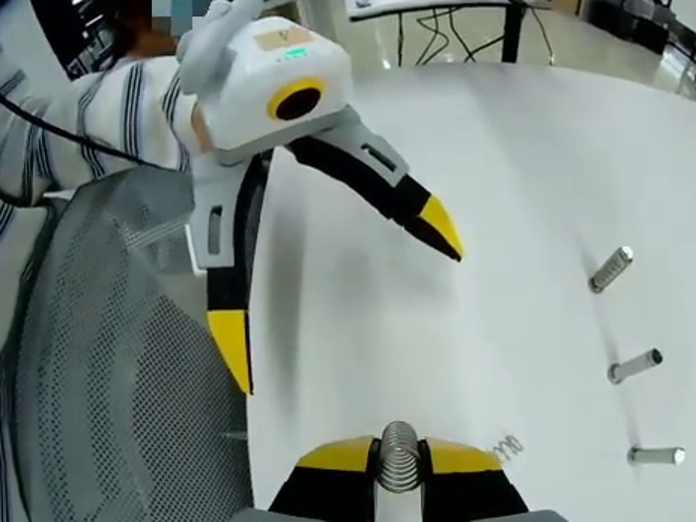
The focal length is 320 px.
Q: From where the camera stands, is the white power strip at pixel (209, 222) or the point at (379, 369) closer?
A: not in this picture
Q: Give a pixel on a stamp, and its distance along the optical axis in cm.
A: not in frame
Q: Find a spring and give the pixel.
A: (402, 479)
